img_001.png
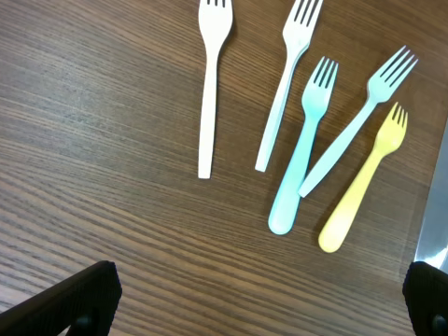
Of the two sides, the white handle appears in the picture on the right.
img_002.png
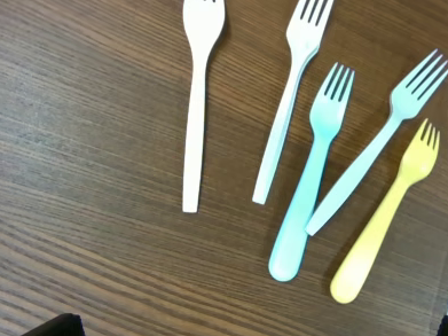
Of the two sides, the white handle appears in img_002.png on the right.
